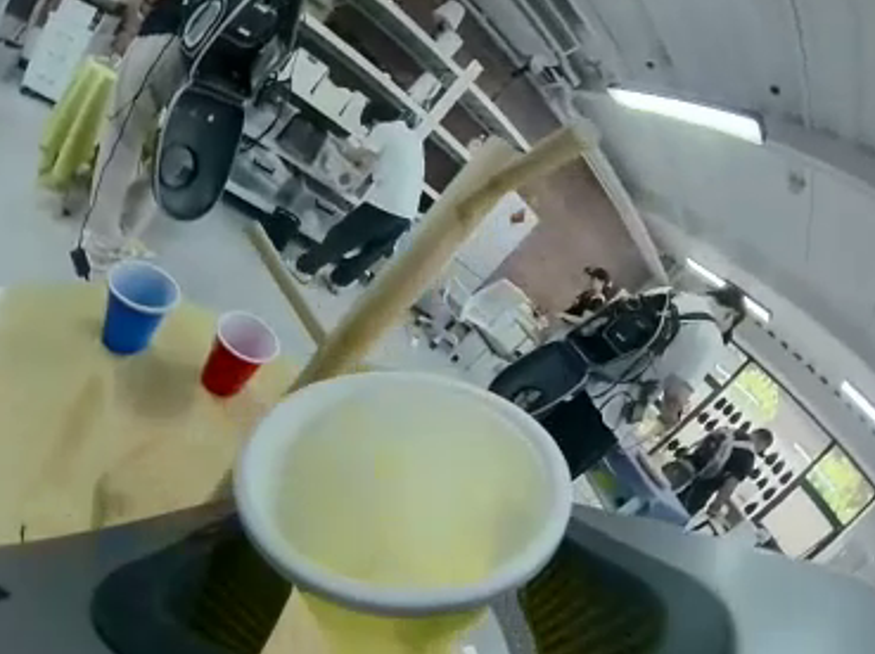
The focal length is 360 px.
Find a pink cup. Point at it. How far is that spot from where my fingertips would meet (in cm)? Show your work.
Where the fingertips would meet: at (385, 490), depth ≈ 10.7 cm
Pink cup: at (235, 354), depth ≈ 34.6 cm
Ahead = object depth - fingertip depth = 34.6 - 10.7 = 23.9 cm
Right of the fingertips ≈ -16.9 cm
Down from the fingertips ≈ -2.0 cm
Total distance = sqrt(ahead^2 + right^2 + down^2) = sqrt(23.9^2 + (-16.9)^2 + (-2.0)^2) = 29.3 cm
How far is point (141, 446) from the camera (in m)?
0.269
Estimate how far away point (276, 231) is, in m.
2.593
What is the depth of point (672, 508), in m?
1.373
